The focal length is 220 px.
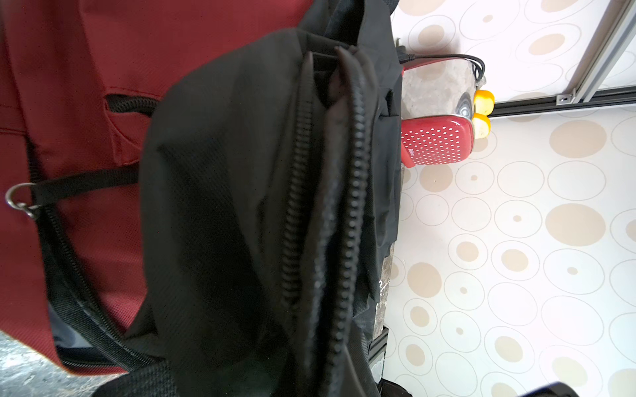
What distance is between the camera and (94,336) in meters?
0.133

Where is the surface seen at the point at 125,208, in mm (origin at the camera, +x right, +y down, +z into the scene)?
(-122, 6, 143)

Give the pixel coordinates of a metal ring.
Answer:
(15, 198)

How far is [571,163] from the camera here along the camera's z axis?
23.85 inches

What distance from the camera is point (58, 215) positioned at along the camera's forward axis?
0.380ft

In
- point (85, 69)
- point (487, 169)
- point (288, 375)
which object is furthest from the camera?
point (487, 169)

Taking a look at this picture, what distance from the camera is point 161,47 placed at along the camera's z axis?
138 millimetres

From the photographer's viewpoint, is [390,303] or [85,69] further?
[390,303]

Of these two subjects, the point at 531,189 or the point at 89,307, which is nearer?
the point at 89,307

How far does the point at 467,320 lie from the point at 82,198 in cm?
86.5

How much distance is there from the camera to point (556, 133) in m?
0.637

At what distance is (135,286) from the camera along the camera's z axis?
0.148 m

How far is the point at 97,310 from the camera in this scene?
132 mm

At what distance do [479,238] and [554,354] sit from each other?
29.9 centimetres

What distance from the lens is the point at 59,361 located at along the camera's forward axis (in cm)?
11.7

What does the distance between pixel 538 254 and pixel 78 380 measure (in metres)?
0.897

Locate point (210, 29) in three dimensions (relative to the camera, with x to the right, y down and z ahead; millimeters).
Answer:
(-73, -110, 154)

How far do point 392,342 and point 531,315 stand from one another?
396 mm
